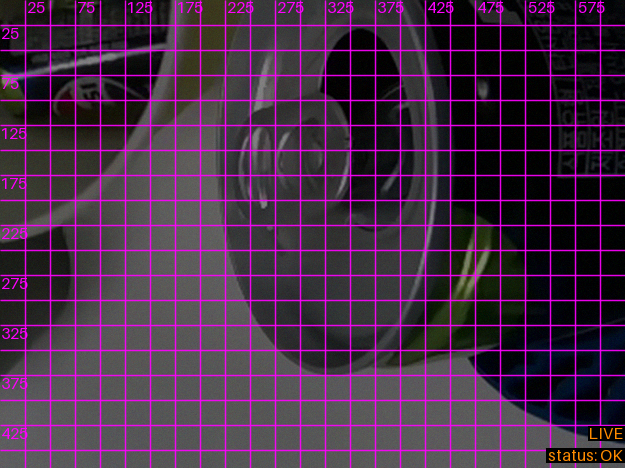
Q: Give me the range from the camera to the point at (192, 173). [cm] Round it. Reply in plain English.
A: Around 49 centimeters.
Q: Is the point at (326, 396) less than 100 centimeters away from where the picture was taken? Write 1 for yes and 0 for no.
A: 1
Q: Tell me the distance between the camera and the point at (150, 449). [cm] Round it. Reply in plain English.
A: It's roughly 58 centimeters from the lens.
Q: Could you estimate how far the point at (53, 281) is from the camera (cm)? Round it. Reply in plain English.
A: Around 52 centimeters.
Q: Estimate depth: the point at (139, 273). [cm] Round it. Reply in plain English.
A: Close to 53 centimeters.
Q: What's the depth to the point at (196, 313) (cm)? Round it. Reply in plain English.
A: It's about 53 centimeters away.
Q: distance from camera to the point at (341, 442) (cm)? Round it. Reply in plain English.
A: I'd say 53 centimeters.
